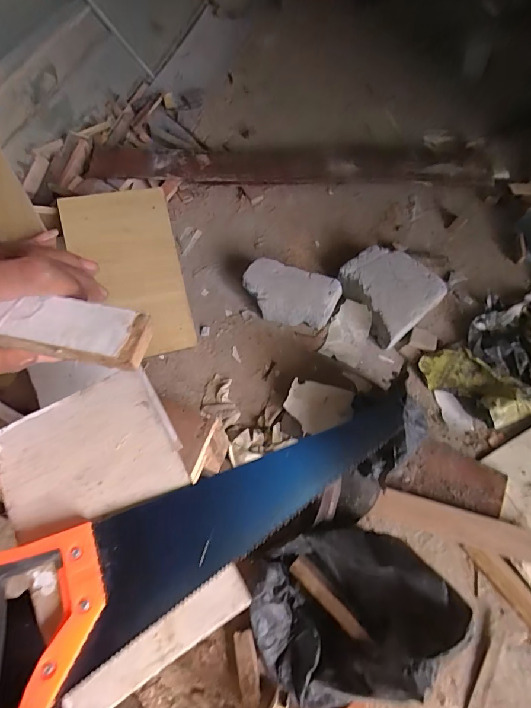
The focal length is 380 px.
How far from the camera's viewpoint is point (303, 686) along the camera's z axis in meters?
0.561

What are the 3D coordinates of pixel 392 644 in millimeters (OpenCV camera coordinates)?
(166, 379, 500)

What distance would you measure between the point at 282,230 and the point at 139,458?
2.566 ft

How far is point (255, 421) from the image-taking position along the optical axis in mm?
768

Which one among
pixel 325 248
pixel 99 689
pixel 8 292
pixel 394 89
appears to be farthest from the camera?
pixel 394 89

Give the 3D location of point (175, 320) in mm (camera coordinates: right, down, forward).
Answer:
(-194, -73, 829)

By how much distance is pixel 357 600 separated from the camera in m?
0.567

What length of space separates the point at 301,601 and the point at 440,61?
1.620m

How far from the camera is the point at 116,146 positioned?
1.118 meters

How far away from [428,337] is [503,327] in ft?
0.541

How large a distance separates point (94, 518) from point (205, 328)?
1.869 feet

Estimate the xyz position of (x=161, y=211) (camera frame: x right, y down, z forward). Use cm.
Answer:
(-23.7, -32.5, 87.2)

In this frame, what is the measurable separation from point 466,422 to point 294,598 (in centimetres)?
45.4

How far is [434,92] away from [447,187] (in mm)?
577

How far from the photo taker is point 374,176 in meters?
1.045

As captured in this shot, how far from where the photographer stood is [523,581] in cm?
63.3

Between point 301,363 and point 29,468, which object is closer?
point 29,468

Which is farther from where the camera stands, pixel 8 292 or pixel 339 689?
pixel 339 689

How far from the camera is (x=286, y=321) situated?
0.861m

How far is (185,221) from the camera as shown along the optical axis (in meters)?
1.055

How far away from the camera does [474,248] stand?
3.183 feet

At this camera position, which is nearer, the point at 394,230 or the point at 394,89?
the point at 394,230

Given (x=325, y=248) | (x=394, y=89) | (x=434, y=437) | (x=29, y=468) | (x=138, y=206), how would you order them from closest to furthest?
(x=29, y=468), (x=434, y=437), (x=138, y=206), (x=325, y=248), (x=394, y=89)
